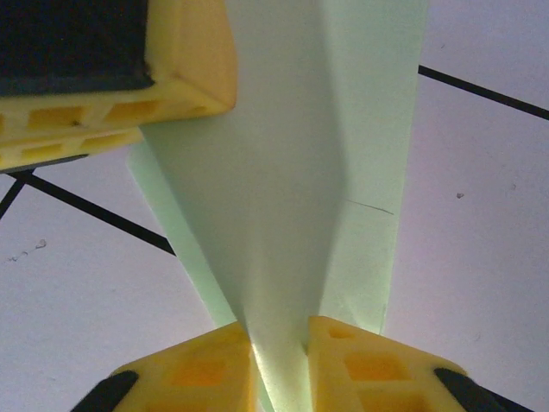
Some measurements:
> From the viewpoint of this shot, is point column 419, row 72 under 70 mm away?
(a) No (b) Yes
a
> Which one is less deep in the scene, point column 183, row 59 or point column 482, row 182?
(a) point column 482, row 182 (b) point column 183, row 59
b
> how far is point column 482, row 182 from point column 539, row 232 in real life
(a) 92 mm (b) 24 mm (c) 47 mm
b
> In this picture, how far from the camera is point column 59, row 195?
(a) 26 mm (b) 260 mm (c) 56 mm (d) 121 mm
d
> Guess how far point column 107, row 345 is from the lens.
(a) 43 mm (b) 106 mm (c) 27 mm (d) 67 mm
b
